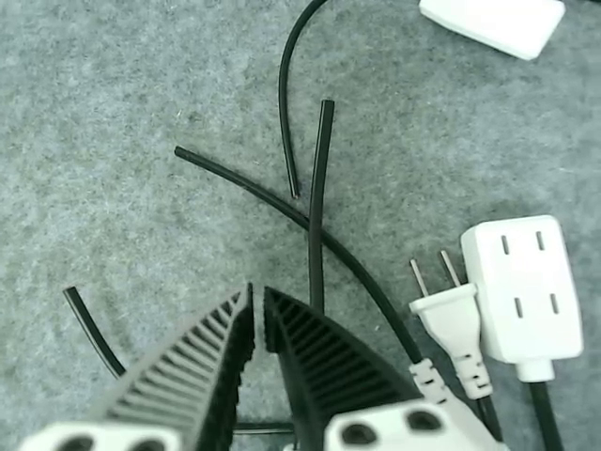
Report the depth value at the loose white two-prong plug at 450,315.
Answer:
14.5 centimetres
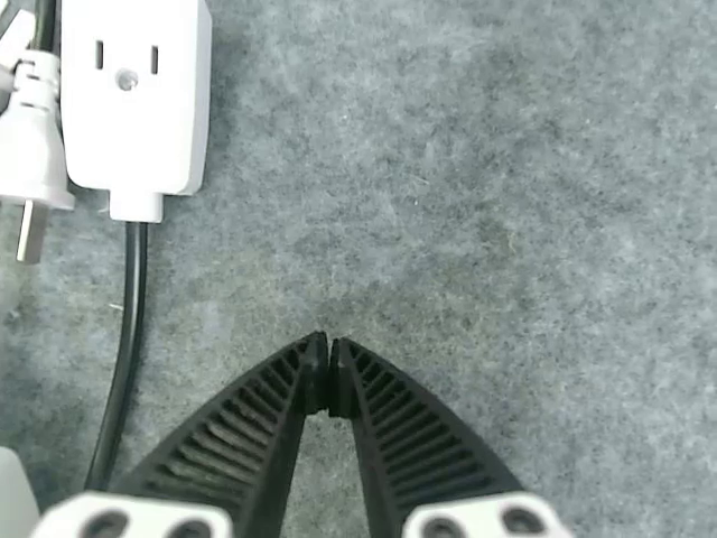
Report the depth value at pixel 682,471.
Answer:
15.0 centimetres
